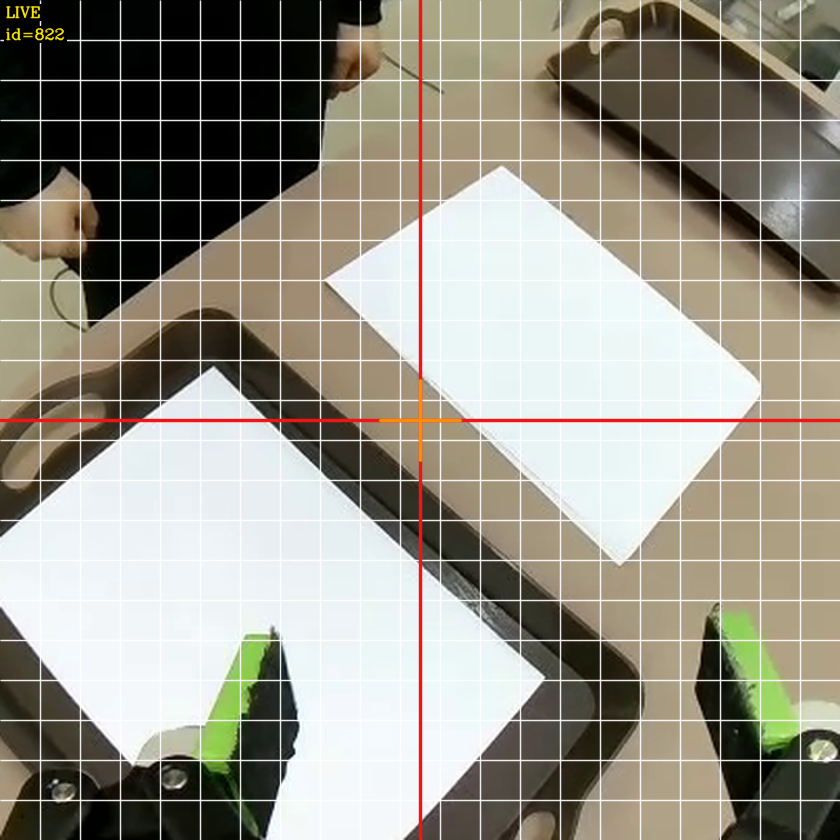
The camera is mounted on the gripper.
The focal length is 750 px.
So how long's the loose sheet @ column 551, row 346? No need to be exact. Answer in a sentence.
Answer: The longest measurement of the loose sheet @ column 551, row 346 is around 0.30 metres.
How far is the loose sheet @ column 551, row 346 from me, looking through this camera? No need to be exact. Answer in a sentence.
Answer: The scene depth at the loose sheet @ column 551, row 346 is 0.56 metres.
